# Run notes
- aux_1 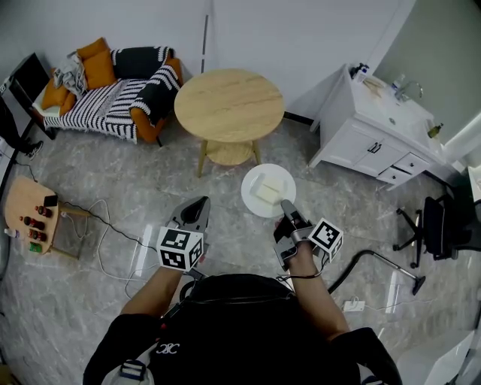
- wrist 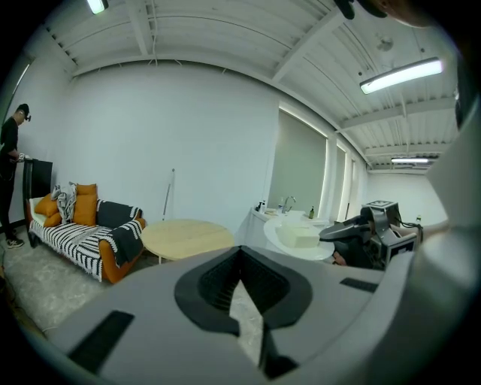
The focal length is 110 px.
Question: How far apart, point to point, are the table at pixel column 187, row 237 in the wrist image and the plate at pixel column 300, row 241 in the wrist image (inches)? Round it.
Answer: 25

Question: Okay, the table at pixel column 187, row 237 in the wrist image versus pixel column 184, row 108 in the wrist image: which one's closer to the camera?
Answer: table at pixel column 187, row 237 in the wrist image

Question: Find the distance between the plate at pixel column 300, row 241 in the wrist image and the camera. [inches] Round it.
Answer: 7

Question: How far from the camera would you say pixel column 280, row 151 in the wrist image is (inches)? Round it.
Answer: 66

